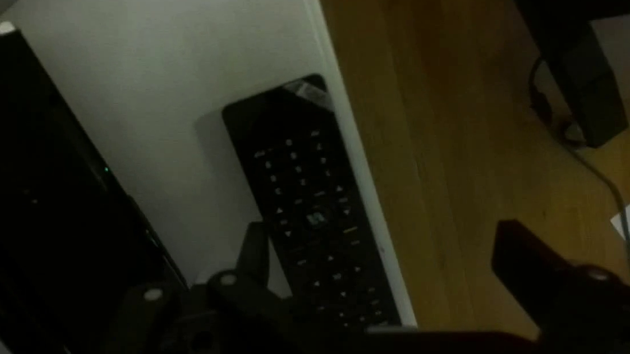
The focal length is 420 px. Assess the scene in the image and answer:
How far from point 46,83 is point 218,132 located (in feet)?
0.270

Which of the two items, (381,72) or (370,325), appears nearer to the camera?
(370,325)

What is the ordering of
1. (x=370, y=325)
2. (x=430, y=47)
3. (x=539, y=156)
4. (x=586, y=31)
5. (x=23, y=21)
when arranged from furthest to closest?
(x=539, y=156) > (x=430, y=47) > (x=586, y=31) > (x=370, y=325) > (x=23, y=21)

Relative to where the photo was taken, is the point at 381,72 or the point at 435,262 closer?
the point at 381,72

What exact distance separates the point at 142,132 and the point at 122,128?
0.033 feet

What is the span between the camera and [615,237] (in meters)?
0.989

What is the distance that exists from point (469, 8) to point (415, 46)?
0.411 feet

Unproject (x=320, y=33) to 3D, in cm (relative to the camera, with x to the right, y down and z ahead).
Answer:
(0.3, -7.7, 22.6)

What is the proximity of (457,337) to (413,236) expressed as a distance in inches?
33.75

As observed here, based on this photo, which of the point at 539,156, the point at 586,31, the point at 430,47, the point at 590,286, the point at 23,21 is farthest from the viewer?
the point at 539,156

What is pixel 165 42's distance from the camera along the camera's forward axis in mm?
216

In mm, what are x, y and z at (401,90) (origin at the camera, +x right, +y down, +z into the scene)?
(173, -173, 852)

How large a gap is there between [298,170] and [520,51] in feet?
2.622

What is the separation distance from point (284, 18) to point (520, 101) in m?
0.800

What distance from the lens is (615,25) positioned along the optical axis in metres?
0.877

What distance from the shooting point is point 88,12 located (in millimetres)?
209

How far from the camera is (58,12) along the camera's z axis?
20.7 cm

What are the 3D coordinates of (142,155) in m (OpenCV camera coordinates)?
(-0.094, -0.012, 0.228)

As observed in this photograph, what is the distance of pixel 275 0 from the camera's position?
0.218 metres

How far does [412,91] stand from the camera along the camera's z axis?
854mm

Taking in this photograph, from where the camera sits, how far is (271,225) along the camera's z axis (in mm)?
233

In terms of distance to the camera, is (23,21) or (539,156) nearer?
(23,21)

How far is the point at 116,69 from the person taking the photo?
0.216 metres
